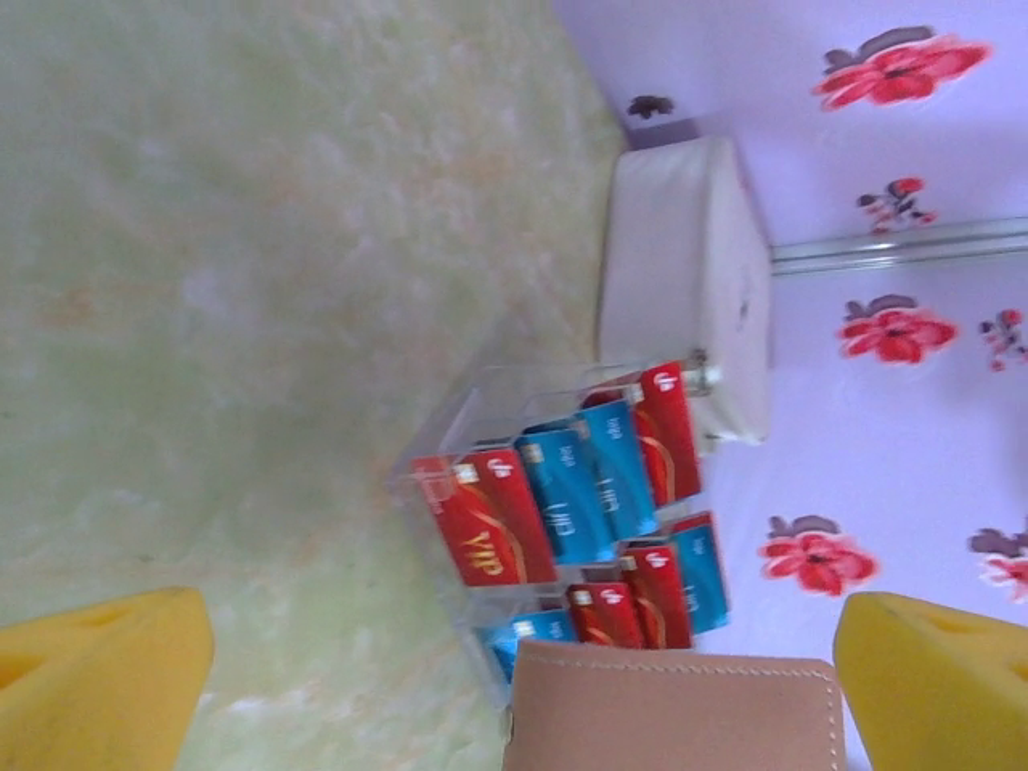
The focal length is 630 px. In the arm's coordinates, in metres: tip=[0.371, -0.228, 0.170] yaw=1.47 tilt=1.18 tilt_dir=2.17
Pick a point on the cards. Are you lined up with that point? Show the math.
Cards: at (562, 498)
Going straight down, the gripper lands at: (22, 523)
Offset right in the picture ~ 0.209 m
Offset up in the picture ~ 0.001 m
Picture right, in the arm's axes = (cos(yaw), sin(yaw)) = (cos(1.47), sin(1.47)) = (0.101, 0.995)
Picture up, in the arm's axes = (-sin(yaw), cos(yaw)) = (-0.995, 0.101)
Move = offset right * picture right + offset up * picture up = 0.209 * (0.101, 0.995) + 0.001 * (-0.995, 0.101) = (0.020, 0.208) m
Target = tip + move = (0.371, -0.228) + (0.020, 0.208) = (0.391, -0.020) m
Length of the move = sqrt(0.020**2 + 0.208**2) = 0.209 m
Lined up (within 0.02 m)? 0.209 >= 0.02, so no
